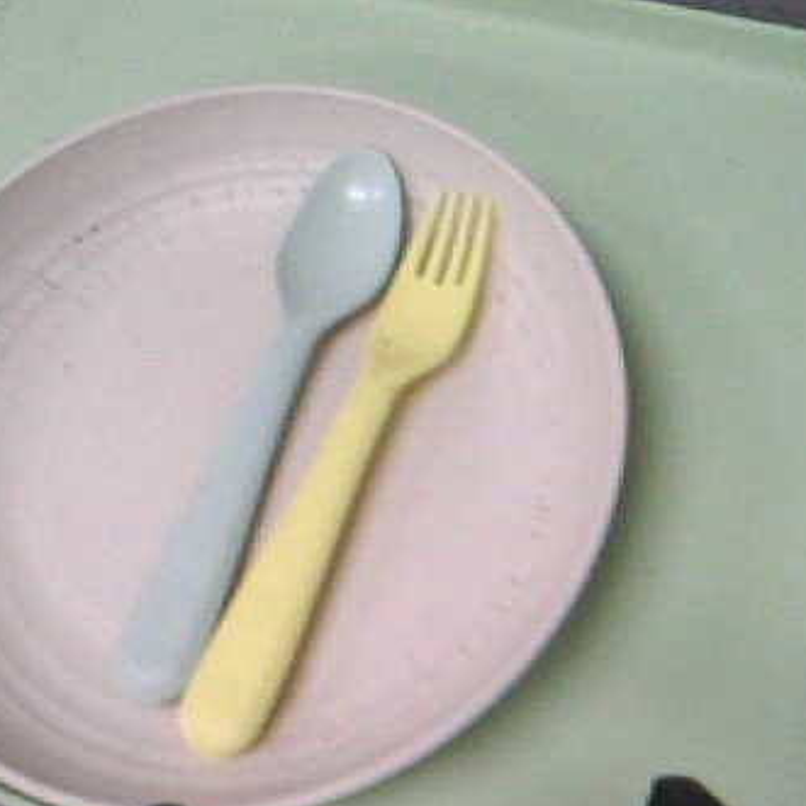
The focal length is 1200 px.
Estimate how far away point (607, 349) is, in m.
0.294
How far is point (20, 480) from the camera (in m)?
0.331
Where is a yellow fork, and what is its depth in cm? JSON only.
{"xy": [427, 308], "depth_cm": 32.8}
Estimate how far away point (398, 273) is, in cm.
33.5
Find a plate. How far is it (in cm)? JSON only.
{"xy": [59, 368], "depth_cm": 34.3}
